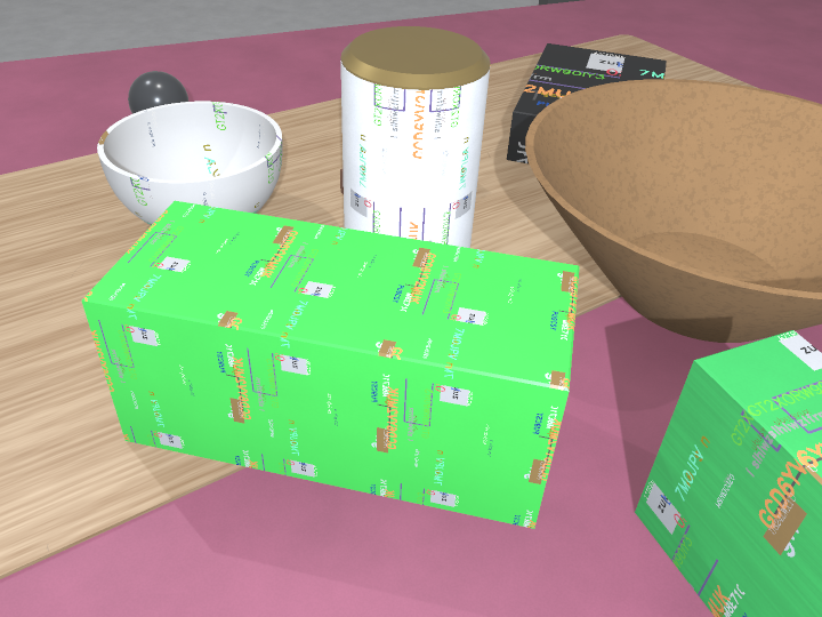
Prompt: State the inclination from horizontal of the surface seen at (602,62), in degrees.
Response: 0°.

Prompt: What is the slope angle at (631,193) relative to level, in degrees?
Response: 51°.

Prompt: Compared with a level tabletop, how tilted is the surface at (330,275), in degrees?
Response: 0°.

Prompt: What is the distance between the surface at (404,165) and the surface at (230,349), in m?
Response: 0.119 m.

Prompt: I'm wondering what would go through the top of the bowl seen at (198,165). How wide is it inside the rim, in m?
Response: 0.091 m.

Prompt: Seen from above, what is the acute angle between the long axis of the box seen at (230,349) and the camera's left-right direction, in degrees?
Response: 13°.

